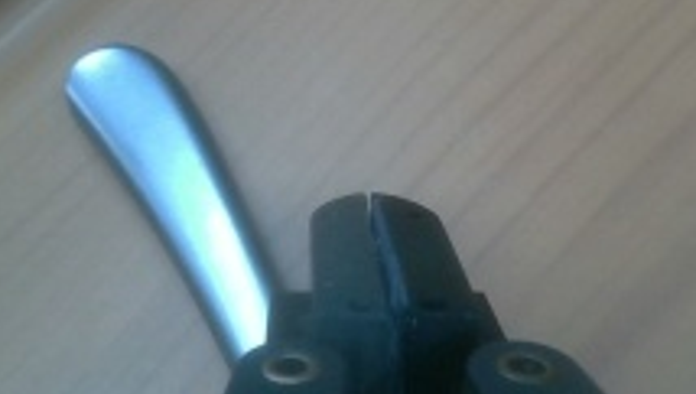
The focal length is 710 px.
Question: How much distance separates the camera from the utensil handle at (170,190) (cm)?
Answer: Along the camera's viewing axis, the utensil handle at (170,190) is 11.4 centimetres out.

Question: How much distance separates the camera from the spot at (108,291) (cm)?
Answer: Along the camera's viewing axis, the spot at (108,291) is 11.2 centimetres out.

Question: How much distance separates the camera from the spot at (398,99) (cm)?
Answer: Along the camera's viewing axis, the spot at (398,99) is 12.7 centimetres out.

